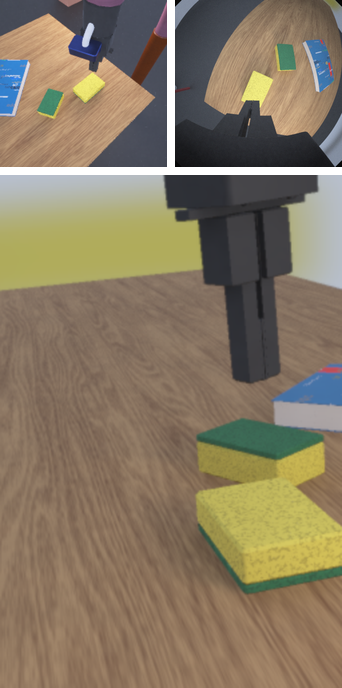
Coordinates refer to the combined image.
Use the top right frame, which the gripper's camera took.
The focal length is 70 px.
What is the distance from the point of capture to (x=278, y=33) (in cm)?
22.8

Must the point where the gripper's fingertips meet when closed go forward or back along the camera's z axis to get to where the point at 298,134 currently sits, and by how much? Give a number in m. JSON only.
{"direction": "back", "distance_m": 0.108}

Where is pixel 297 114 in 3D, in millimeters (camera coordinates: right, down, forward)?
(176, 141, 267)

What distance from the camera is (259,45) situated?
0.232m

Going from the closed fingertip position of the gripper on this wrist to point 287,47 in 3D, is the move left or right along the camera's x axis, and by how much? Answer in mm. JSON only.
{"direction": "right", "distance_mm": 106}

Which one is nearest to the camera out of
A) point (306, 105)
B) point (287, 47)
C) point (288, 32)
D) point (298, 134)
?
point (298, 134)

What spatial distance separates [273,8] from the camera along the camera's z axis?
0.208 meters

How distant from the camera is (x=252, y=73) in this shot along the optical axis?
0.698ft

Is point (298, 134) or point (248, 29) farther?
point (248, 29)

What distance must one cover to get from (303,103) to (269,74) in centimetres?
20.2

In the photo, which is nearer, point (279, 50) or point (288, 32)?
point (279, 50)

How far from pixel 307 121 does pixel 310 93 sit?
159 millimetres

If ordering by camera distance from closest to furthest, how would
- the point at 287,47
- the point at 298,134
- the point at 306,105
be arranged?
the point at 298,134, the point at 287,47, the point at 306,105

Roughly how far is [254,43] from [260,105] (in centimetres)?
22.2

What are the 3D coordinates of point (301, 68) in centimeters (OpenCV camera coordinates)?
(17.2, -6.1, 24.6)

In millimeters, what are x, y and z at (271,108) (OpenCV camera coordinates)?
(50, 96, 258)

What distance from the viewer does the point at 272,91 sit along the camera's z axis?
0.251 meters

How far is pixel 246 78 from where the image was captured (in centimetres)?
24.3

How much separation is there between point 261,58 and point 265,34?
0.105 metres

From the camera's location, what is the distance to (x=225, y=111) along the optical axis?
0.253 metres

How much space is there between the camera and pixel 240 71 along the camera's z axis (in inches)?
9.42

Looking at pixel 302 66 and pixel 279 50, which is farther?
pixel 302 66

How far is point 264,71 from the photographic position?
242 mm

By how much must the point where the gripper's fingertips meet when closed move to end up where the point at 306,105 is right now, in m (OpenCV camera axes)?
(0.235, 0.063, 0.136)

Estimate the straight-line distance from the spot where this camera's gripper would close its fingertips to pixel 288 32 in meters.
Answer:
0.309

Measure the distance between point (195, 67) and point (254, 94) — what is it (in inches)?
64.69

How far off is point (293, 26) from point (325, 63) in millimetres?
232
